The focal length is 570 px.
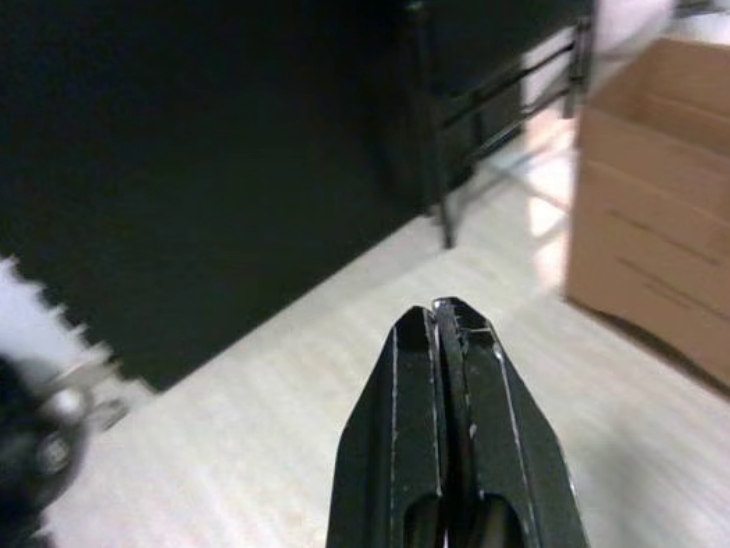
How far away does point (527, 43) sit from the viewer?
843mm

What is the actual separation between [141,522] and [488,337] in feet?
3.166

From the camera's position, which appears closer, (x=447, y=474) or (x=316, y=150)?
(x=447, y=474)

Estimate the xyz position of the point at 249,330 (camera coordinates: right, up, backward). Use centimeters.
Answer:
(-20.6, -10.0, -103.7)

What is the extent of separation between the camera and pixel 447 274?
1039mm

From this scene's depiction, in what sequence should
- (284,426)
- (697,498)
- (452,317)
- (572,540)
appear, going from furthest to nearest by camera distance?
(284,426), (697,498), (452,317), (572,540)

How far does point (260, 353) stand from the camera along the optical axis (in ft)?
3.362

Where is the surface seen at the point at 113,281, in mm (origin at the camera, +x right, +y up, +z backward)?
(-352, -10, -820)

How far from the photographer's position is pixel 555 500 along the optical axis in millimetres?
65

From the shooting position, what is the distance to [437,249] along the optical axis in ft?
3.545

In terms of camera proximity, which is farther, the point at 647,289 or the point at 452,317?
the point at 647,289

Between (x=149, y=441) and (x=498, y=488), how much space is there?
1.016 meters

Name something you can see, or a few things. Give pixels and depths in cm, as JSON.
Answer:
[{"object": "pale floor", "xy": [294, 402], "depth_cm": 95.7}]

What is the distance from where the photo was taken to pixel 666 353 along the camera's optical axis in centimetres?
84.6

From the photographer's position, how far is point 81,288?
804 millimetres

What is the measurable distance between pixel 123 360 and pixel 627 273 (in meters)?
0.765

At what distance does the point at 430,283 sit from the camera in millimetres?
1036

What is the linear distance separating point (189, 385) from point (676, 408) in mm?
789
